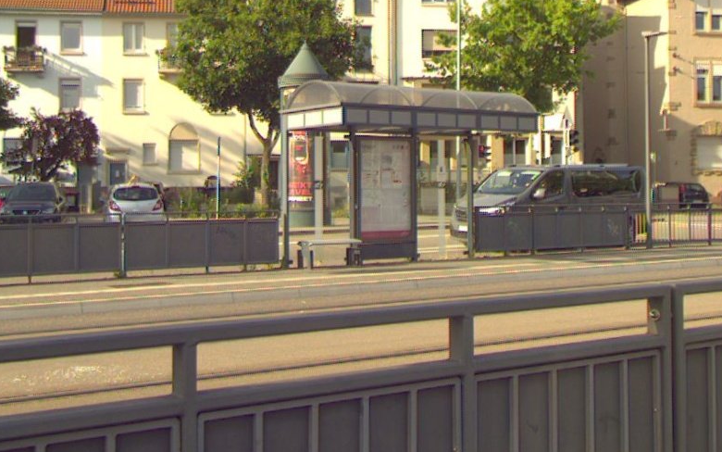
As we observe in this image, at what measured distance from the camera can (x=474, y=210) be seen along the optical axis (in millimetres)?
18052

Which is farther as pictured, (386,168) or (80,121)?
(80,121)

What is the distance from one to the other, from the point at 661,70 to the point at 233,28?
1098 inches

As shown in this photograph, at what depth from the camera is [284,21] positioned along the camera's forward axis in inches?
1403

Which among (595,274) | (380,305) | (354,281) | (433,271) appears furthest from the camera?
(595,274)

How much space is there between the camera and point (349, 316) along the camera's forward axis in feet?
33.7

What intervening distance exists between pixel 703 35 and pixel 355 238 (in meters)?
42.8

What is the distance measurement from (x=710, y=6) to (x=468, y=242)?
41173mm

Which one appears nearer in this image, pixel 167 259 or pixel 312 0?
pixel 167 259

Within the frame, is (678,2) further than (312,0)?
Yes

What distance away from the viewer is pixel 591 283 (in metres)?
13.4

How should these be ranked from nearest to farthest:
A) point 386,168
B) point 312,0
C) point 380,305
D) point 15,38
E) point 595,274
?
point 380,305 → point 595,274 → point 386,168 → point 312,0 → point 15,38

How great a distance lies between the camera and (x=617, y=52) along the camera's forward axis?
57391 mm

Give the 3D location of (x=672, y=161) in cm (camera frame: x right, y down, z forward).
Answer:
(1747, -355, 5308)

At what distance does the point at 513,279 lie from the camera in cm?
1397

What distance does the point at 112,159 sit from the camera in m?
47.1

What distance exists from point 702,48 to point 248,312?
48453 mm

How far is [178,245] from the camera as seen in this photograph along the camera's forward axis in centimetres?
1447

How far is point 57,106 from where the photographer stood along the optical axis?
41.2 metres

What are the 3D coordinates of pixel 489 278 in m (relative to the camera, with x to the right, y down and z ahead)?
(1.92, 0.74, 14.14)

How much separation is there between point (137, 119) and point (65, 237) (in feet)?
115

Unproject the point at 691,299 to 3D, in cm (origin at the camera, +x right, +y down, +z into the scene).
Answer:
(408, 85, 1181)

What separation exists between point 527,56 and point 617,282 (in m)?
27.8
